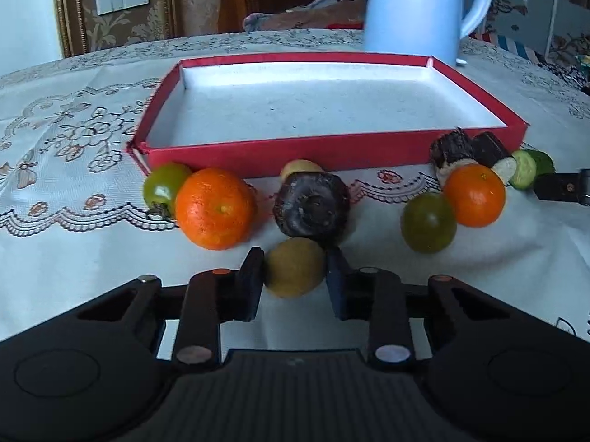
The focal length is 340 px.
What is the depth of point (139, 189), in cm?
22.4
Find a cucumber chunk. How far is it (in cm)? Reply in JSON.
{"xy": [528, 168], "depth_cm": 22.1}
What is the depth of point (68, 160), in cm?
25.1
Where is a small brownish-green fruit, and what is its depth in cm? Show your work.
Position in the image: (295, 266)
Edges: (294, 238), (297, 297)
Apparent span = √((297 − 294)² + (297 − 238)²) = 59 px
True span ≈ 2.6 cm
Distance from the camera = focal length × true span / apparent span = 340 × 2.6 / 59 = 15.0 cm
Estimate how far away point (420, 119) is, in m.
0.319
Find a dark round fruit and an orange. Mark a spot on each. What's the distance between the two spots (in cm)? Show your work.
Dark round fruit: at (312, 206), depth ≈ 17.9 cm
Orange: at (215, 208), depth ≈ 16.8 cm
Offset in the image plane ≈ 4.9 cm
Depth offset = 17.9 − 16.8 = 1.1 cm
Straight-line distance = √(offset in the image plane² + depth offset²) = √(4.9² + 1.1²) = 5.0 cm
